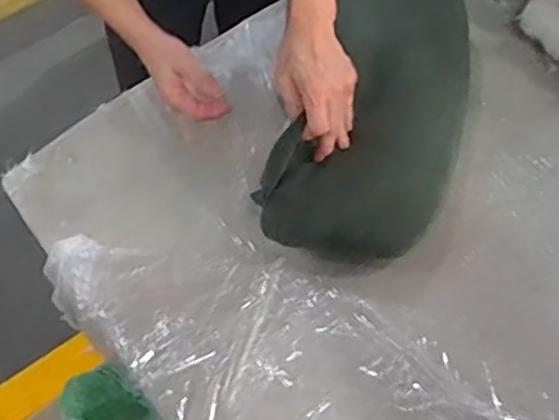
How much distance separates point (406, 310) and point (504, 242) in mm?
148

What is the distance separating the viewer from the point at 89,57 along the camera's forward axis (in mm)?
2208

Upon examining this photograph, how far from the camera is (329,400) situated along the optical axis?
734mm

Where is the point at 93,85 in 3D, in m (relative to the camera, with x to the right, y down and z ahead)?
(-0.571, -0.382, 2.210)

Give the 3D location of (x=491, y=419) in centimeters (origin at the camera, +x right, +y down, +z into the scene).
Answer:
(21.4, 21.1, 70.3)

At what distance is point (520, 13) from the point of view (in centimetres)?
97.0

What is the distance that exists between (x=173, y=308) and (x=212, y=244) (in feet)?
0.302

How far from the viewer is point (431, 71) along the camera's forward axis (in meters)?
0.914

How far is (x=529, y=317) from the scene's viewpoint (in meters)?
0.772

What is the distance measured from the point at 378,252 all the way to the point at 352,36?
0.956ft

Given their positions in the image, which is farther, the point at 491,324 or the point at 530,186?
the point at 530,186

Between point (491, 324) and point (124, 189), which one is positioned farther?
point (124, 189)

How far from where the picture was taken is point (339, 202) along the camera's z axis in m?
0.844

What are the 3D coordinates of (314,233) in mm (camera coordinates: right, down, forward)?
(41, 28, 826)

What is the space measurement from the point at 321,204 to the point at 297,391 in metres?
0.224

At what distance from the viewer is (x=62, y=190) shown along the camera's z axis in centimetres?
98.0

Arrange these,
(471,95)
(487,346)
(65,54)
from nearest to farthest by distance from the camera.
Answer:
(487,346) < (471,95) < (65,54)

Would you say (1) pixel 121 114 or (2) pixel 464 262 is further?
(1) pixel 121 114

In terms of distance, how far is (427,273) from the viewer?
80.7 cm

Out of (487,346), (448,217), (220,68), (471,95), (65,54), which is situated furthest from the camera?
(65,54)

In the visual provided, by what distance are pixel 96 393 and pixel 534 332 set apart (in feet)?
1.732

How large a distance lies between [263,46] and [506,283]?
48.8cm

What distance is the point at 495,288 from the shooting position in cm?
79.3
